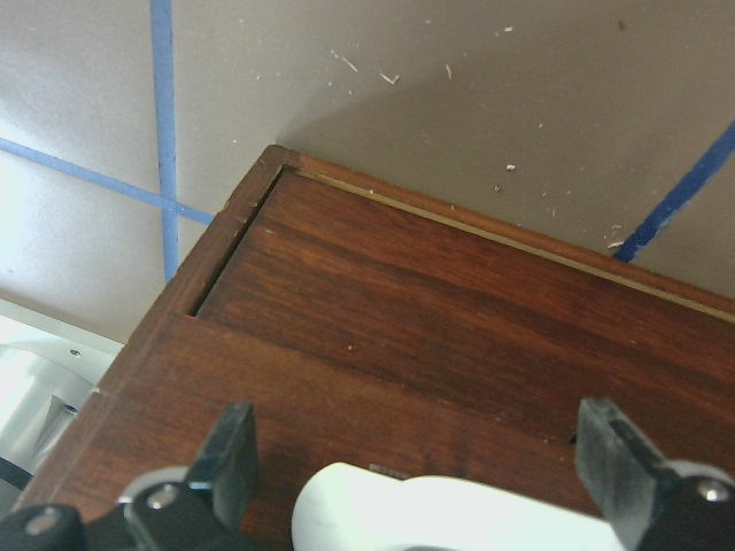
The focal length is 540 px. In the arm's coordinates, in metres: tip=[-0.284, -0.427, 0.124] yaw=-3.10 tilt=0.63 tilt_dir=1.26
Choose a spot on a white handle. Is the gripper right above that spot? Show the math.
White handle: pixel (436, 511)
Spot straight below the gripper: (472, 162)
Error right in the image ≈ 0.011 m (measured parallel to the ground, though from here the point appears left of the landing spot)
Error up in the image ≈ -0.034 m
Image right, in the arm's axes = (cos(yaw), sin(yaw)) = (cos(-3.10), sin(-3.10)) = (-0.999, -0.042)
Image up, in the arm's axes = (-sin(yaw), cos(yaw)) = (0.042, -0.999)
Move = error right · image right + error up · image up = 0.011 · (-0.999, -0.042) + (-0.034) · (0.042, -0.999) = (-0.012, 0.034) m
Goal = tip + move = (-0.284, -0.427) + (-0.012, 0.034) = (-0.296, -0.393) m
Length of the move = √((-0.012)² + 0.034²) = 0.036 m
Lined up (within 0.02 m)? 0.036 ≥ 0.02, so no
